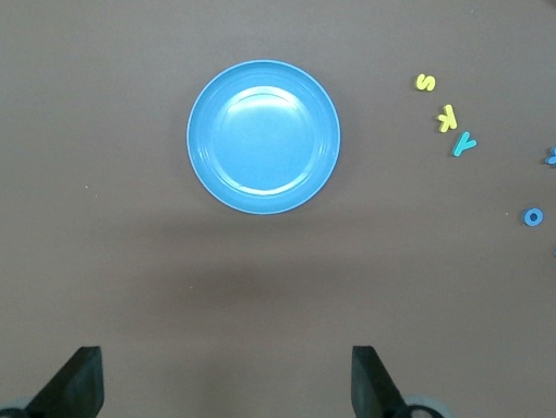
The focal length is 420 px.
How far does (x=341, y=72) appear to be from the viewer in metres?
0.554

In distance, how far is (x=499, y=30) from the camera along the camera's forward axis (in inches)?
21.79

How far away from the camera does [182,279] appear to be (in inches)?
23.59

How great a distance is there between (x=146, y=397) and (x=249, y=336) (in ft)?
0.607

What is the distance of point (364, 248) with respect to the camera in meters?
0.603

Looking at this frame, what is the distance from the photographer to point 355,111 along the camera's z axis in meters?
0.565

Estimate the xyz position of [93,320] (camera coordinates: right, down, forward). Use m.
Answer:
(-0.270, 0.162, 0.605)

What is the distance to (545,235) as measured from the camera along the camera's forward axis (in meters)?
0.613

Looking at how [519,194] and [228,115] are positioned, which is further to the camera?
[519,194]

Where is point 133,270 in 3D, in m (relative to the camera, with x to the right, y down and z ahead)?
(-0.206, 0.087, 0.592)

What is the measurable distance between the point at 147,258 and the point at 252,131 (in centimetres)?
23.1

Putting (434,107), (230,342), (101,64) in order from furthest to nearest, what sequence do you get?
1. (230,342)
2. (434,107)
3. (101,64)

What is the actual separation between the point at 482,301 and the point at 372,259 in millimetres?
176

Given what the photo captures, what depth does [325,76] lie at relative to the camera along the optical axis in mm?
554

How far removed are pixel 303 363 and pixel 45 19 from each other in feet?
1.947

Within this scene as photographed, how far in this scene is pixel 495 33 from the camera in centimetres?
55.4

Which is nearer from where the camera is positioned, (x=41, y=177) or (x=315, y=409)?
(x=41, y=177)

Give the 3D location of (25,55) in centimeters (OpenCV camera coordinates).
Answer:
(-33.1, -20.2, 52.7)

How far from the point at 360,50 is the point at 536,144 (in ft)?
0.899

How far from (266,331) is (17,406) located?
1.285 feet

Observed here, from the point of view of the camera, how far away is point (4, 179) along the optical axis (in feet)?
1.830

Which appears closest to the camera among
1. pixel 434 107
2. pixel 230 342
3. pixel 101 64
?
pixel 101 64

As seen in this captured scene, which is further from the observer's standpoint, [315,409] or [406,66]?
[315,409]
